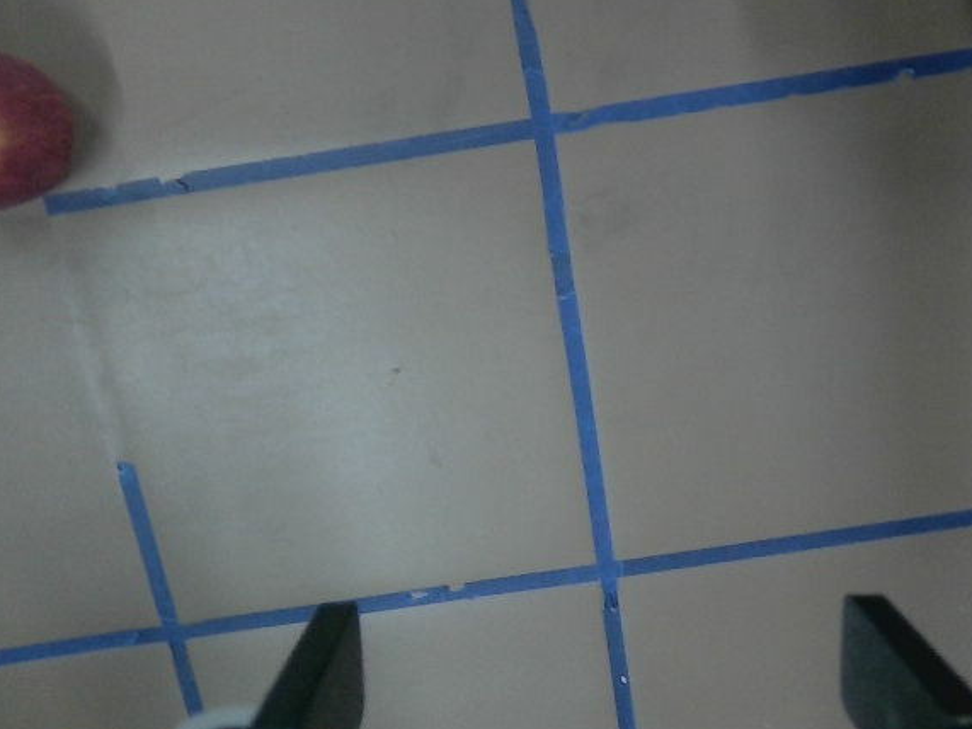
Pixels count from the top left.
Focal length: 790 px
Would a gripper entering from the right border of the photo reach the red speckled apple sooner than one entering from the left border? no
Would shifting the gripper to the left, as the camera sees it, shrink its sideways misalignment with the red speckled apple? yes
